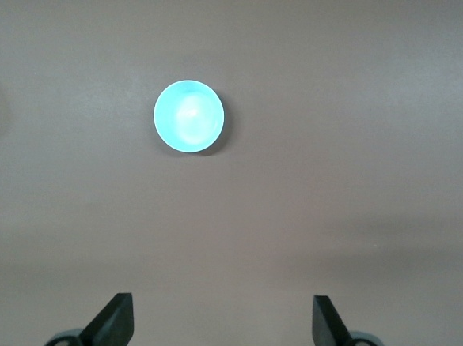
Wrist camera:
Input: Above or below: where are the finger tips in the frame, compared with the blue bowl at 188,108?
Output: below
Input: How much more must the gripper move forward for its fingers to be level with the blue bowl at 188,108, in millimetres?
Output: 407
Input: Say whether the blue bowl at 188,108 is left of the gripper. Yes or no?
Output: yes
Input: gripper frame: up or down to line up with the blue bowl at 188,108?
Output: up
